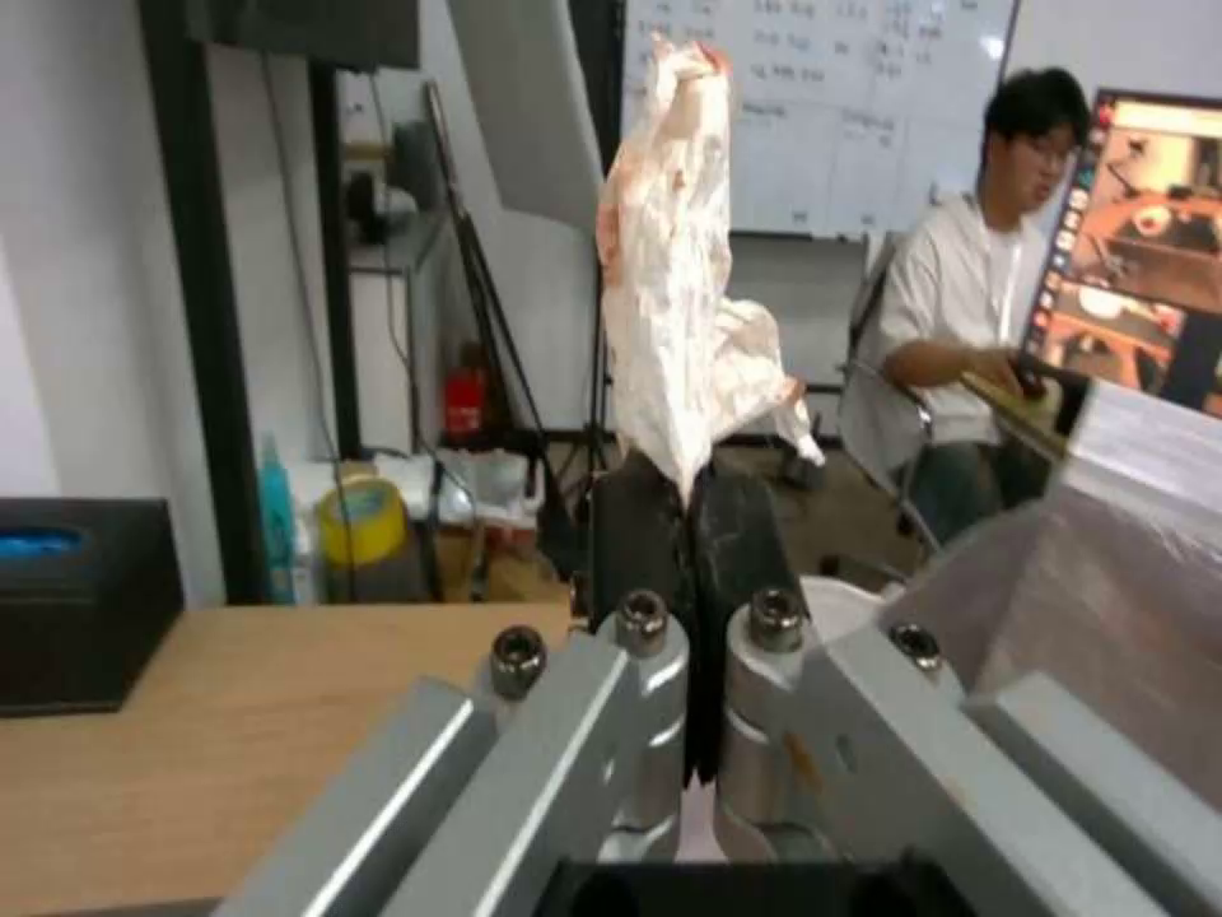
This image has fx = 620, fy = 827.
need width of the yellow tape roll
4.8 inches

